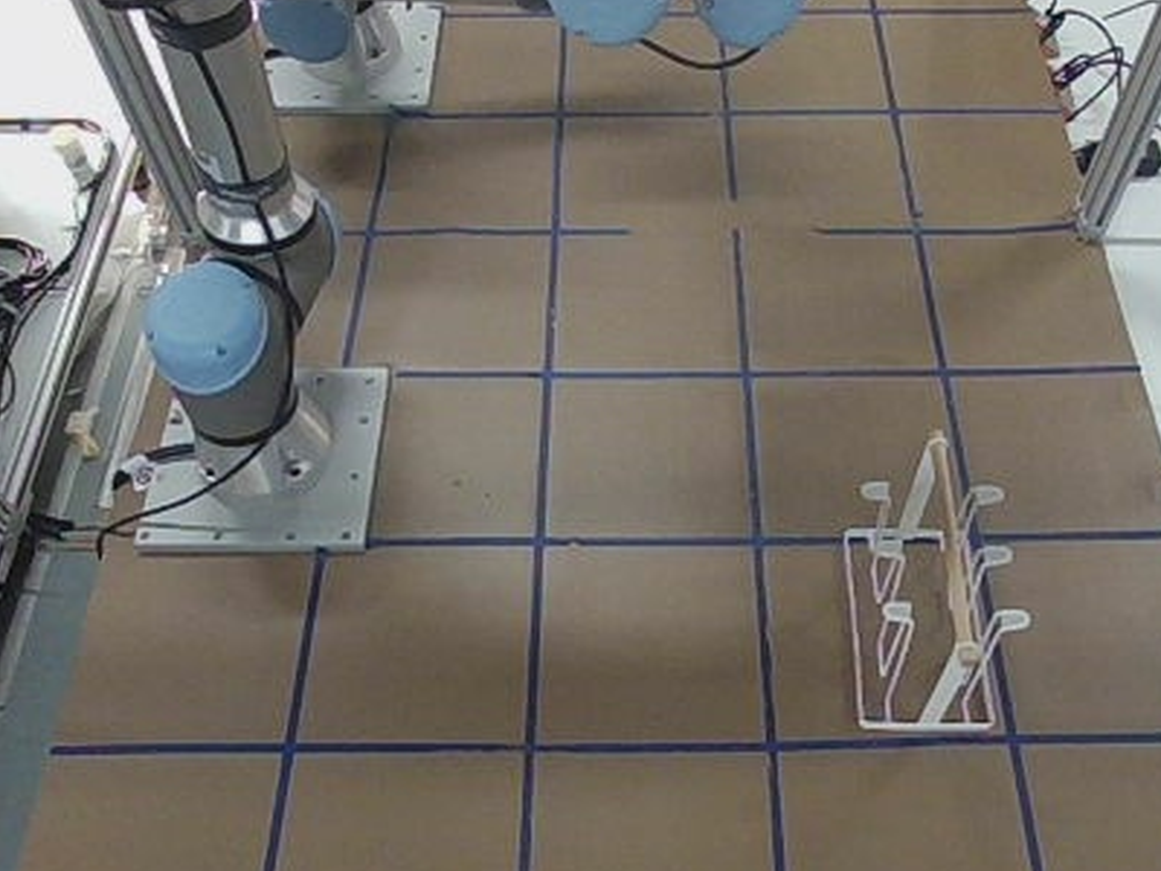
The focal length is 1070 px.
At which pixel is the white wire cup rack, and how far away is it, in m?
(924, 648), 1.115 m
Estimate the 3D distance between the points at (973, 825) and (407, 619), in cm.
60.8
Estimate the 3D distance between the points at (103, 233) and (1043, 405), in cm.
207.5
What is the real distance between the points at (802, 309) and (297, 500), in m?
0.66
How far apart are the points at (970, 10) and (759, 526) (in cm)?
102.8
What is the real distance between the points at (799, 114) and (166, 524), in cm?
103.4
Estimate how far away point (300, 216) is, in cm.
107.1
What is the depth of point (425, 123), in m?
1.53
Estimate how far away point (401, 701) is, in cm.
108.9
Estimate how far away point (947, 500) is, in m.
0.99
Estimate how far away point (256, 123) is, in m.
0.97
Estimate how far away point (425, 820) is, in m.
1.03
